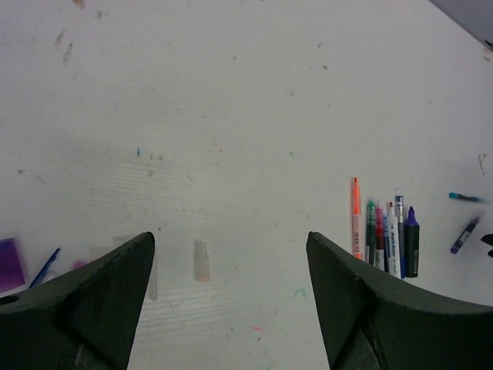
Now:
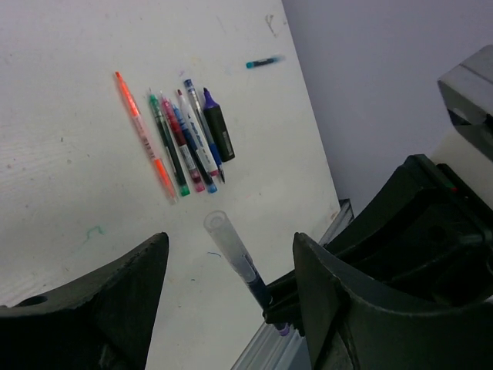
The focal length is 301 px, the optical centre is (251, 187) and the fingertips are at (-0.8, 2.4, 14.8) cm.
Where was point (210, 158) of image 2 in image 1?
[397, 269]
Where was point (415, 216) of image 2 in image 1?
out of view
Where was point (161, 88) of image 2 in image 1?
[379, 197]
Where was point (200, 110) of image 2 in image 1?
[402, 224]
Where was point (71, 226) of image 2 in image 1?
[290, 281]
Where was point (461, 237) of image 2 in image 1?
out of view
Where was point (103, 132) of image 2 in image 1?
[332, 219]
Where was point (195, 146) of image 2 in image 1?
[388, 254]
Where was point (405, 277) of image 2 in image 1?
out of view
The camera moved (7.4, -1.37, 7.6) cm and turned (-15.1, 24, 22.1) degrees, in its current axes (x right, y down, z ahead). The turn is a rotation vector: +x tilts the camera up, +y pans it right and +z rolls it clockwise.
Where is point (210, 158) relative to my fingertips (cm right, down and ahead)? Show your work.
Match in image 1: (397, 269)
Lens distortion: small
Corrected for the turn = (397, 269) rotated by (15.1, -24, -22.1) degrees = (265, 154)
Shift in x = 265 - 210 = 55 px
Pixels from centre = 265 - 251 = 14 px
Depth = (focal length * move right - pixels from centre * move ahead) / shift = (301 * 7.4 - 14 * 7.6) / 55 = (2227.4 - 106.4) / 55 = 2121 / 55 = 38.6 cm
Right of the camera = (x - centre x) * depth / focal length = (210 - 251) * 38.6 / 301 = -5.3 cm
Down from the camera = (y - centre y) * depth / focal length = (158 - 187) * 38.6 / 301 = -3.7 cm
Offset = (right, down, depth) - fingertips = (-5.3, -3.7, 38.6) - (-0.8, 2.4, 14.8) = (-4.5, -6.1, 23.8) cm
If I closed now, would that point be between the fingertips? no
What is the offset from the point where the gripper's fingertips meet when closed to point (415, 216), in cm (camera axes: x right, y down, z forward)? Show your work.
Match in image 1: out of view, so can't triangulate
Depth: about 15.6 cm
Right of the camera = (x - centre x) * depth / focal length = (415 - 251) * 15.6 / 301 = 8.5 cm
Down from the camera = (y - centre y) * depth / focal length = (216 - 187) * 15.6 / 301 = 1.5 cm
Offset = (right, down, depth) - fingertips = (8.5, 1.5, 15.6) - (-0.8, 2.4, 14.8) = (9.3, -0.9, 0.8) cm
If I closed now, would that point be between the fingertips? no
